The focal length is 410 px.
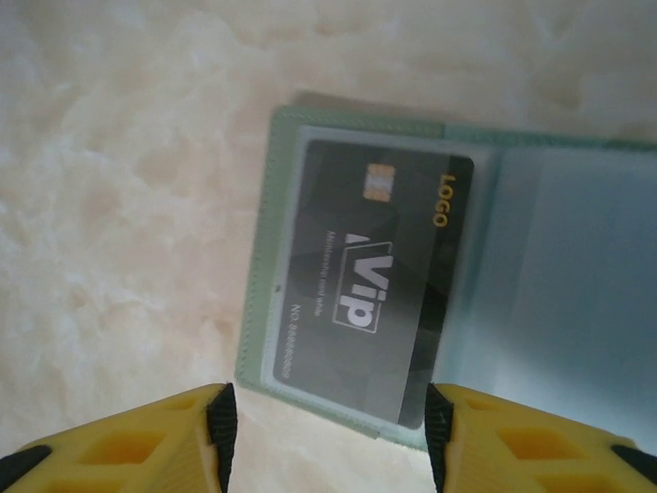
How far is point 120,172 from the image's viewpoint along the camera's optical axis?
0.614 feet

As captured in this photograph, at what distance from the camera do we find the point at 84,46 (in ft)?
0.63

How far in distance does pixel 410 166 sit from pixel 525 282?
46 millimetres

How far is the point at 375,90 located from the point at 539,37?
0.05 meters

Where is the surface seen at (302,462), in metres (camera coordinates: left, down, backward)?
(0.010, 0.083, -0.157)

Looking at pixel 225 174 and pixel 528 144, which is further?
pixel 225 174

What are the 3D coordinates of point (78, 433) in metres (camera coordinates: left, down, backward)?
(0.042, 0.031, -0.068)

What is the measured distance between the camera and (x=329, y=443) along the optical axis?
15.1 centimetres

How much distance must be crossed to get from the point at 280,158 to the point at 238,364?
7.8 centimetres

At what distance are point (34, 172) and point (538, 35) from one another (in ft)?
0.79

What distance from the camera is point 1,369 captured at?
245 millimetres

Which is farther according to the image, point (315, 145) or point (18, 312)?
point (18, 312)

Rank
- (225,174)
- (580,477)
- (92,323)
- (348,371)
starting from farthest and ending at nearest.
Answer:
(92,323), (225,174), (348,371), (580,477)

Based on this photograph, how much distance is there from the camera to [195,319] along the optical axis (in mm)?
174

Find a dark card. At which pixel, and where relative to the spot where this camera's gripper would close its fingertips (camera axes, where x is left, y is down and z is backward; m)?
[375, 289], offset (-0.014, -0.023, -0.035)

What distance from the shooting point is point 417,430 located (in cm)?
12.6

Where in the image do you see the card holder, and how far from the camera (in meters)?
(559, 278), 0.106 meters

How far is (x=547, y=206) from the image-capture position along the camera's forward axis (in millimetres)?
106

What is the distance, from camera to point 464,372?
11.8 cm
